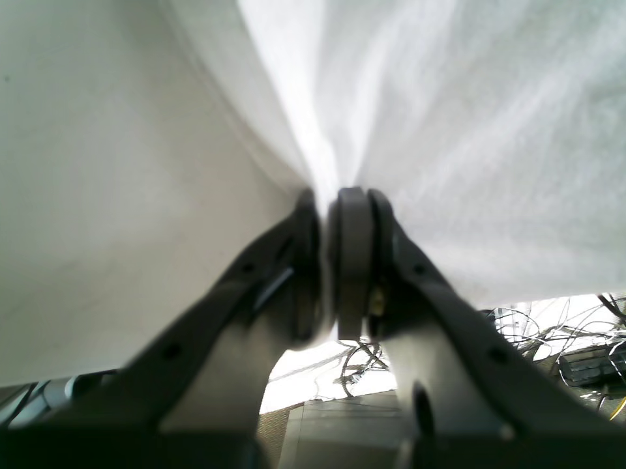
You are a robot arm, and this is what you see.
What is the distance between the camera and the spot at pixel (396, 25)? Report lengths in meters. 0.100m
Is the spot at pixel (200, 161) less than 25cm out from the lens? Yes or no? yes
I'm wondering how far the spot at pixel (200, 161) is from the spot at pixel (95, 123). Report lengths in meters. 0.038m
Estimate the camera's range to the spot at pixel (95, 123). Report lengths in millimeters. 124mm
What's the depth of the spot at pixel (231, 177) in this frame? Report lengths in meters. 0.123m
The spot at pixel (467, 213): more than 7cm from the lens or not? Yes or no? yes
